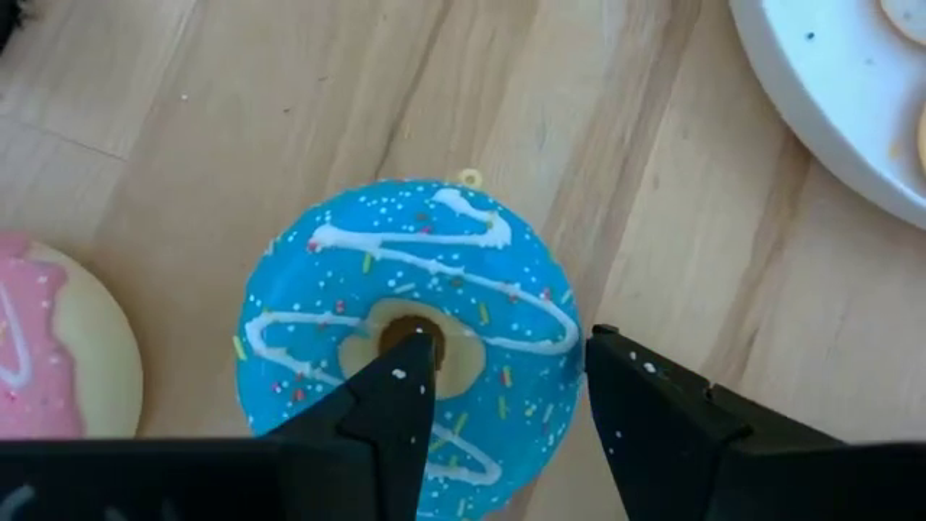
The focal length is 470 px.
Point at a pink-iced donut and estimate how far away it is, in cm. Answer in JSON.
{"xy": [45, 348], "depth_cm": 9.8}
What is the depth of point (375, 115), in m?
0.13
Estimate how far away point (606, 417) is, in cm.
9.2
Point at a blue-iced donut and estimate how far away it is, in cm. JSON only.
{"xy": [413, 290], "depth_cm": 9.8}
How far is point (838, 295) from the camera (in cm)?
13.1
